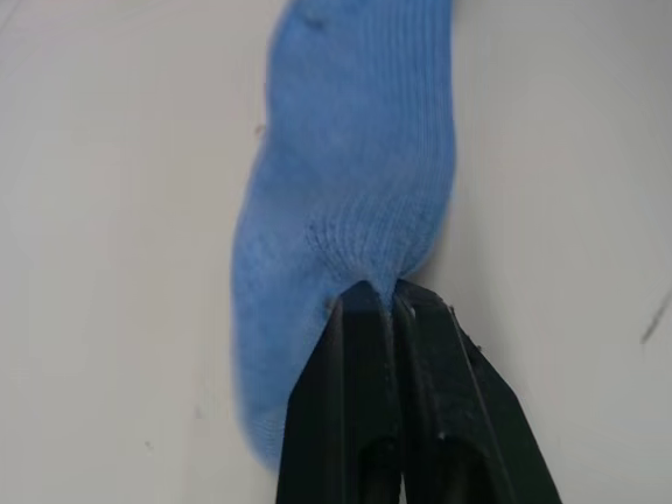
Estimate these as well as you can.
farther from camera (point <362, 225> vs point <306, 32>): point <306, 32>
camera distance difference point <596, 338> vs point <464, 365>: 46 millimeters
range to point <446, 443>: 58 millimeters
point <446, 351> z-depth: 68 millimeters
